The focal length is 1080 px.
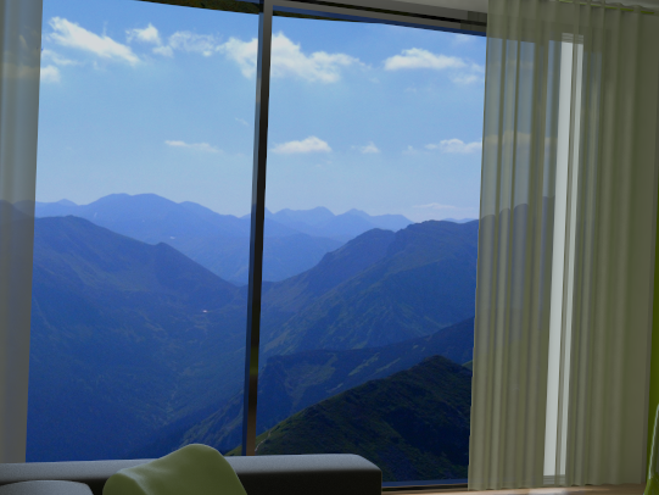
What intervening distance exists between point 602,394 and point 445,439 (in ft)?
19.6

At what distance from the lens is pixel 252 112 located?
1152 centimetres

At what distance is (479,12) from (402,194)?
604cm

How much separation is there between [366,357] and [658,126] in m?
6.16

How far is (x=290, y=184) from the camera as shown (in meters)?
11.6

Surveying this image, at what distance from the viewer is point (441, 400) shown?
11486 mm

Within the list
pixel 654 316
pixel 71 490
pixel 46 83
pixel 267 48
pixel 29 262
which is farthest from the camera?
pixel 46 83

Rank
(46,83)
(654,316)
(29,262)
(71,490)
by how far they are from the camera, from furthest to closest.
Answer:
(46,83) > (654,316) > (29,262) > (71,490)

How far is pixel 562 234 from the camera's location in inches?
219

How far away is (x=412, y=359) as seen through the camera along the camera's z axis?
11.5 meters

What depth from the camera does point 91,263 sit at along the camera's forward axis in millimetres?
11094

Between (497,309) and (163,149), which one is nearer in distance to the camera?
(497,309)

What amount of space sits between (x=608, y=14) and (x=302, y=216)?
6237 mm

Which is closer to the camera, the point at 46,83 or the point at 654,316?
the point at 654,316

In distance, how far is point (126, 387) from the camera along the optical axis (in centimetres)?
1121

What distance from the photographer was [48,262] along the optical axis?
10940 mm

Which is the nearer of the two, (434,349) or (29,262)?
(29,262)

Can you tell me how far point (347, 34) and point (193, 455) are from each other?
9.30m

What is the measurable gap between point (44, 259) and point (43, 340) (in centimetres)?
80

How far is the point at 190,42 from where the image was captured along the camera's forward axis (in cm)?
1137

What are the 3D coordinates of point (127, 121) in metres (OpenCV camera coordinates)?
(-2.03, -1.27, 11.20)

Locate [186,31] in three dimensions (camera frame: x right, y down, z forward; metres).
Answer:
(-1.45, -2.23, 11.37)

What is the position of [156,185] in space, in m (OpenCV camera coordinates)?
(-1.76, -0.63, 11.29)
